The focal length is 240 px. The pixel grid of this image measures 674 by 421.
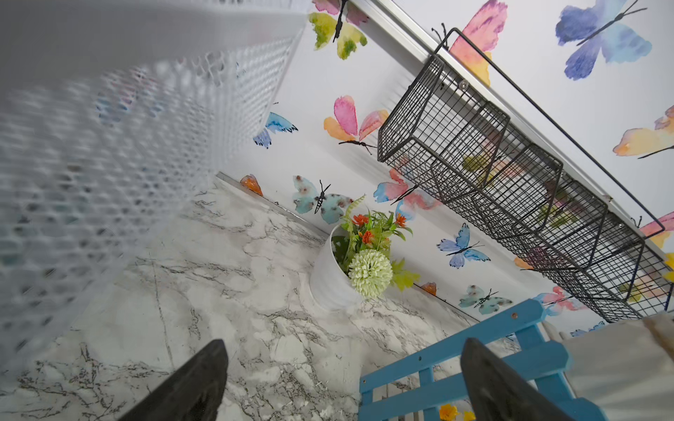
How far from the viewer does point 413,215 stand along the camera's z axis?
540 millimetres

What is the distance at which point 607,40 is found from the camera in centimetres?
33.3

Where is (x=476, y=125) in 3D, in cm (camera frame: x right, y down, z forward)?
(23.2, -14.2, 40.2)

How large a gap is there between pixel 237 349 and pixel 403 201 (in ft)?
1.310

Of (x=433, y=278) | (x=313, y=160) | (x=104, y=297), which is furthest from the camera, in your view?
(x=433, y=278)

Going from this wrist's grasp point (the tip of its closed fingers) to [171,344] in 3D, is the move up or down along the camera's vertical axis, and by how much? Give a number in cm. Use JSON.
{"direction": "down", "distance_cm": 10.1}

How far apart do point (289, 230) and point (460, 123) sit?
0.379 metres

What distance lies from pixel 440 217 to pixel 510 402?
0.512m

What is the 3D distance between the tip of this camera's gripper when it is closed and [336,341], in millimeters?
356

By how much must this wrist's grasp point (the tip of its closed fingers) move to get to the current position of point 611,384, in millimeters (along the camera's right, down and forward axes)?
(187, 60, 67)

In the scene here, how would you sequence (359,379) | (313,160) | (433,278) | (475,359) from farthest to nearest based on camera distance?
(433,278) → (313,160) → (359,379) → (475,359)

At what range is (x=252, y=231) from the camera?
460 mm

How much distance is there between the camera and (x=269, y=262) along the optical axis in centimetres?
43.9

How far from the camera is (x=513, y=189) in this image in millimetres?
463

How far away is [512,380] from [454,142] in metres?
0.424

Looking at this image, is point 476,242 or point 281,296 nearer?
point 281,296

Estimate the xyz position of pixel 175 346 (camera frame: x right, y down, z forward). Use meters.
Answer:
(-0.205, 0.154, 0.293)

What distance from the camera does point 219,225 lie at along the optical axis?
43.0 cm

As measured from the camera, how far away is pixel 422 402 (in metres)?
0.253

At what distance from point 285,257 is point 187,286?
0.553 ft

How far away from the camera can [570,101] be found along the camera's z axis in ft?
1.245

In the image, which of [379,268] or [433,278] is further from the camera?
[433,278]

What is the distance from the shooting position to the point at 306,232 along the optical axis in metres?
0.540

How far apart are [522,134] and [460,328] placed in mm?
478

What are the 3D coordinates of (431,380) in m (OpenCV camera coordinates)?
(0.101, 0.172, 0.261)

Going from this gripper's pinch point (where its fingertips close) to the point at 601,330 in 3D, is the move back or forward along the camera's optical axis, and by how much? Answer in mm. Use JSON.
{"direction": "forward", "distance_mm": 81}

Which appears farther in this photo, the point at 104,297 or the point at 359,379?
the point at 359,379
